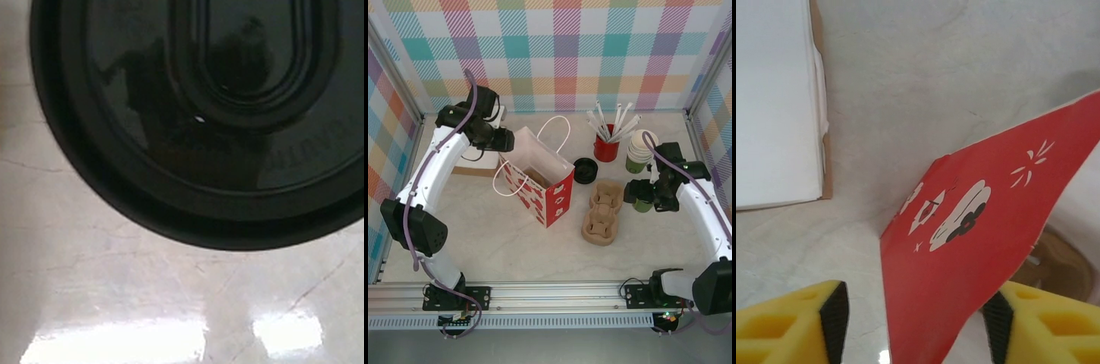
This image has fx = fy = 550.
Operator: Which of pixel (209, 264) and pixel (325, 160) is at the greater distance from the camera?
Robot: pixel (209, 264)
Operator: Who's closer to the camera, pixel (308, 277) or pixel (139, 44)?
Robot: pixel (139, 44)
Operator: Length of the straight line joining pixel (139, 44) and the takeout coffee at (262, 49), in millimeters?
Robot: 23 millimetres
